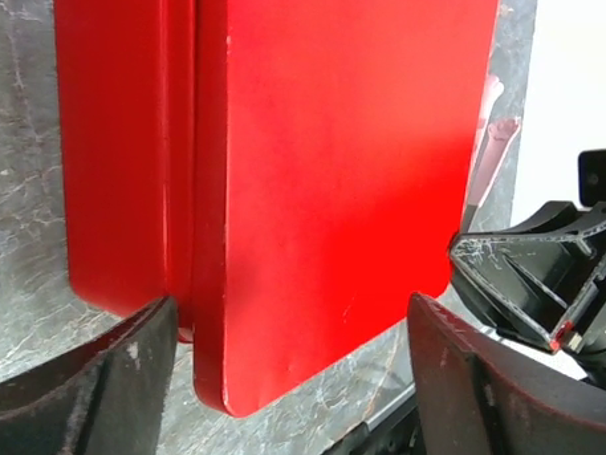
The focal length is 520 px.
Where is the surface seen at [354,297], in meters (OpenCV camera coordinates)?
(0.020, 0.028, 0.203)

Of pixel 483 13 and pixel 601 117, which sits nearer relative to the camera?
pixel 483 13

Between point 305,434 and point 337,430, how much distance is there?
41mm

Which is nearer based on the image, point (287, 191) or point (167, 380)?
point (167, 380)

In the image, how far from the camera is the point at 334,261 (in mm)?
188

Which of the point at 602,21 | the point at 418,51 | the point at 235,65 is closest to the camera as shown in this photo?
the point at 235,65

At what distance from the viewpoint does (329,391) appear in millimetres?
341

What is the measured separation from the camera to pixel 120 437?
9.6cm

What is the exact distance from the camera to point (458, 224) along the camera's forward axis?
0.951 feet

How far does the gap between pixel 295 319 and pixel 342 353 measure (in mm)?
41

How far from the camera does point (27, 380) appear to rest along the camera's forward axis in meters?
0.086

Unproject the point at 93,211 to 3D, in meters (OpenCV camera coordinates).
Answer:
(-0.067, -0.005, 0.166)

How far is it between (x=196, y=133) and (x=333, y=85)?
0.052 m

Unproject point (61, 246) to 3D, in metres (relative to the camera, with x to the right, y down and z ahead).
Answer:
(-0.084, 0.007, 0.180)

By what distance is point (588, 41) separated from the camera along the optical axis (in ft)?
1.900

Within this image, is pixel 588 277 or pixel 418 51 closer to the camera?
pixel 418 51

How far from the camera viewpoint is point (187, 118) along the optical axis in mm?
136

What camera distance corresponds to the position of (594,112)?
584 millimetres

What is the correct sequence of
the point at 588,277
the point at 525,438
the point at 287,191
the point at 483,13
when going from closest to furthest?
the point at 525,438 < the point at 287,191 < the point at 483,13 < the point at 588,277

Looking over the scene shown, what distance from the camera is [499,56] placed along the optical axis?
1.650ft

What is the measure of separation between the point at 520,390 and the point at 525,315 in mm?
233

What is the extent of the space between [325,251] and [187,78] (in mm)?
77

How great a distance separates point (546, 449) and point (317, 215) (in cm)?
11.6
